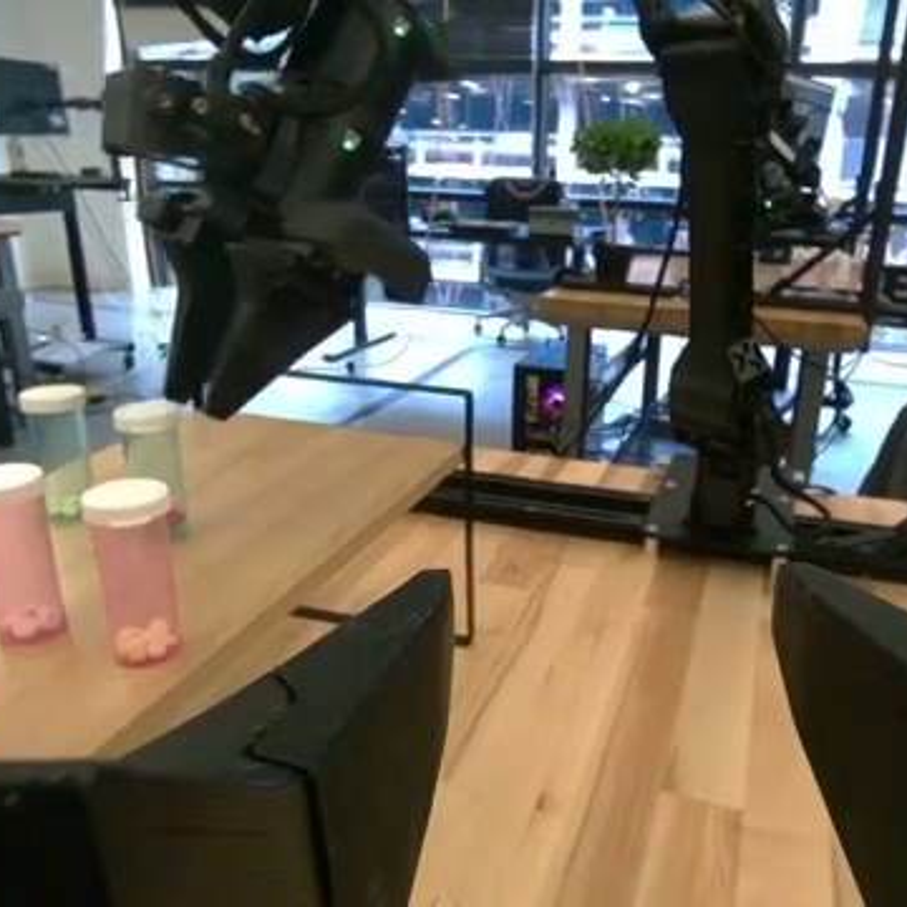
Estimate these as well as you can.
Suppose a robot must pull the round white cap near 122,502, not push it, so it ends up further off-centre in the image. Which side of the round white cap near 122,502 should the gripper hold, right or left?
left
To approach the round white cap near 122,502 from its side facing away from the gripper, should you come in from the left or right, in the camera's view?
left
